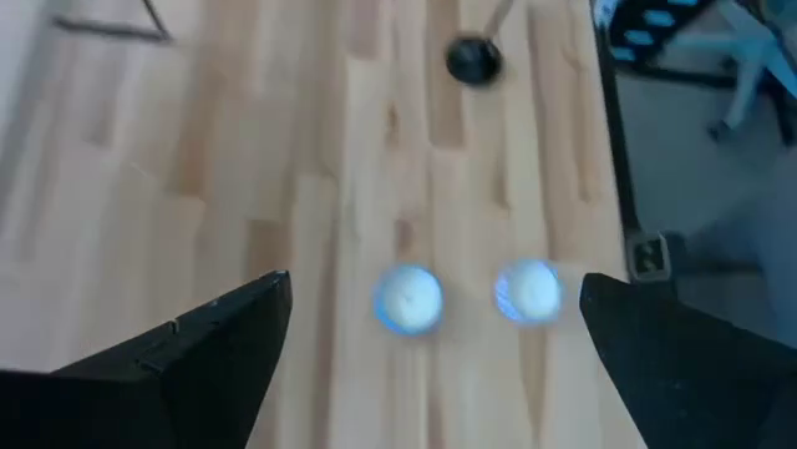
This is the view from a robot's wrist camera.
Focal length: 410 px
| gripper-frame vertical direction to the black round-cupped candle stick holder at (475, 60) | up |
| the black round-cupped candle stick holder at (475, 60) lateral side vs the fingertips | right |
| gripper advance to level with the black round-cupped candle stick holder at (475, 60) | 40.4cm |
